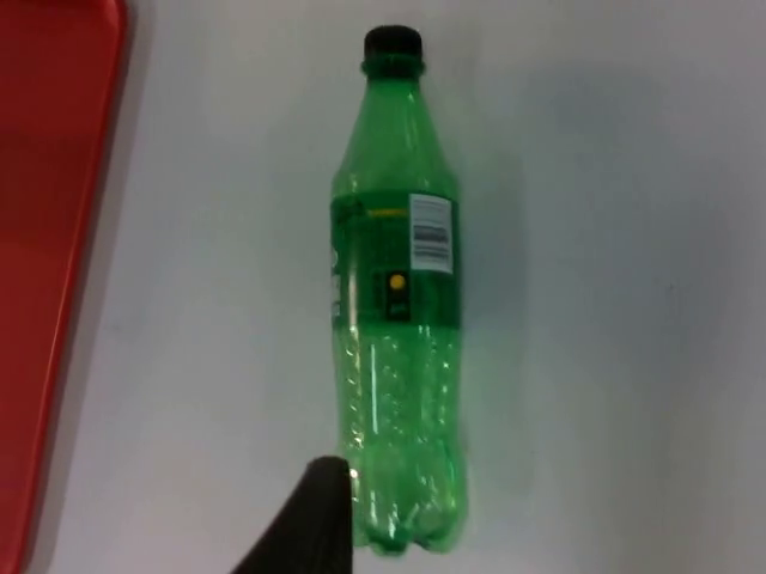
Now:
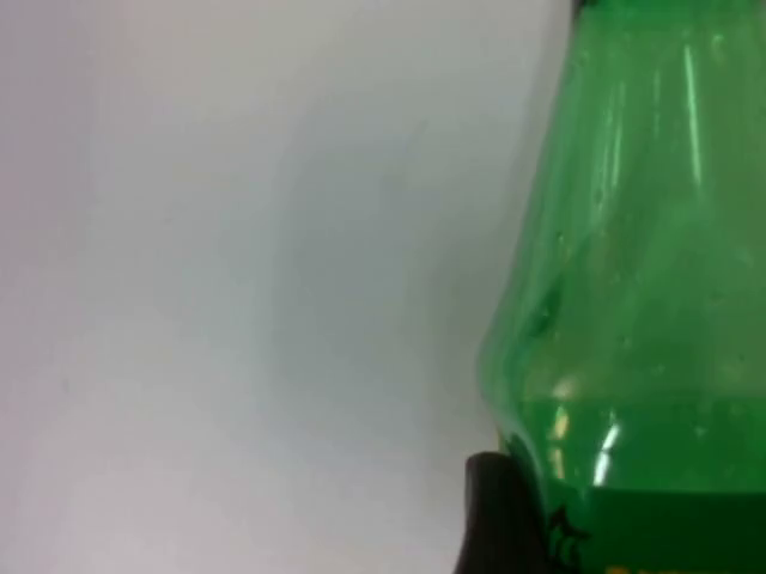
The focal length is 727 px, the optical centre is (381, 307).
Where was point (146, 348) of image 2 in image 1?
[215, 215]
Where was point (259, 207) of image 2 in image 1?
[269, 158]
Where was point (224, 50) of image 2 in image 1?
[261, 96]
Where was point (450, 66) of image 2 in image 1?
[350, 108]
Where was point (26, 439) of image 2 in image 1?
[154, 254]
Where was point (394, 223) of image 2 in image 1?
[324, 166]
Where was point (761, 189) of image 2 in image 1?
[458, 160]
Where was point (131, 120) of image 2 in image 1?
[218, 121]
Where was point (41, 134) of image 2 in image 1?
[176, 124]
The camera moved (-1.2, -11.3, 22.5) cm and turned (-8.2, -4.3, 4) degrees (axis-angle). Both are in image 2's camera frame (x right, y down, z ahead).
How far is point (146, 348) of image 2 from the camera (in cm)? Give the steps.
Same point in image 1: (215, 215)
Lens distortion: small
Corrected for the turn = (215, 215) rotated by (8.2, 4.3, -4) degrees = (258, 119)
Parallax in y = 119 − 348 = -229 px
Pixels from centre = 119 − 307 = -188 px
Depth = (focal length × move down − pixels from centre × move ahead) / parallax = (727 × (-11.3) − (-188) × 22.5) / (-229) = (-8215.1 − (-4230)) / (-229) = -3985.1 / (-229) = 17.4 cm
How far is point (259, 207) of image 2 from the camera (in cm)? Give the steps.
Same point in image 1: (269, 158)
Lens distortion: small
Corrected for the turn = (269, 158) rotated by (8.2, 4.3, -4) degrees = (307, 54)
Parallax in y = 54 − 207 = -153 px
Pixels from centre = 54 − 307 = -253 px
Depth = (focal length × move down − pixels from centre × move ahead) / parallax = (727 × (-11.3) − (-253) × 22.5) / (-153) = (-8215.1 − (-5692.5)) / (-153) = -2522.6 / (-153) = 16.5 cm
